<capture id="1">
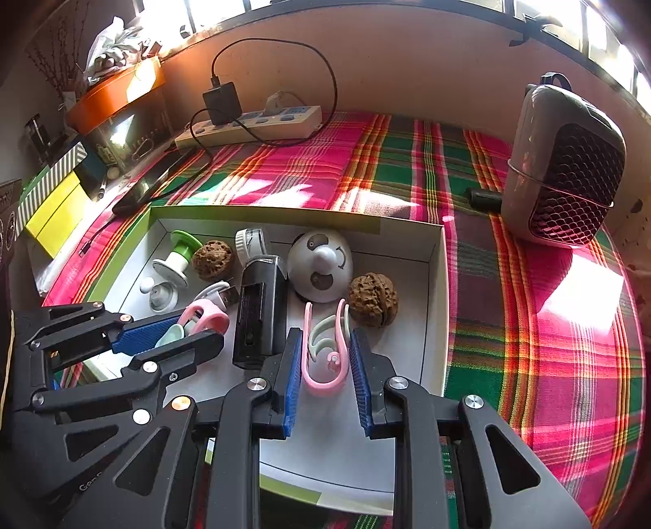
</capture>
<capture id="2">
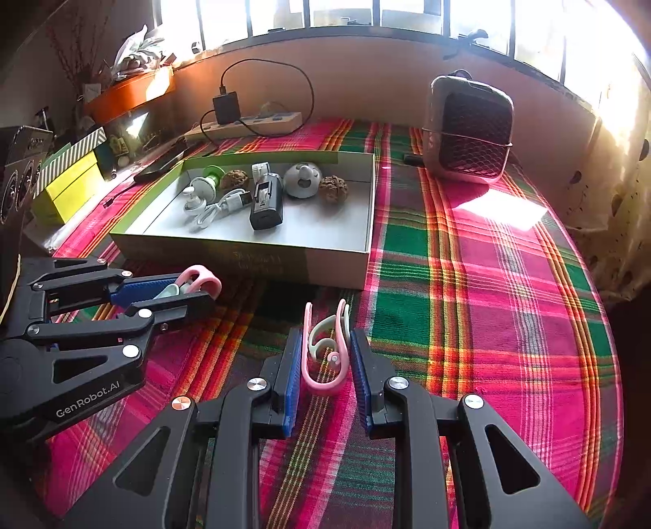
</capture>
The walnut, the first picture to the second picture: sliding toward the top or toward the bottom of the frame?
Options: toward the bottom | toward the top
toward the top
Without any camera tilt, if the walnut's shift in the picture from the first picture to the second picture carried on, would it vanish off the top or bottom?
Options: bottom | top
top
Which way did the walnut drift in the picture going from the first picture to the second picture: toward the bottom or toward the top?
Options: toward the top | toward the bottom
toward the top
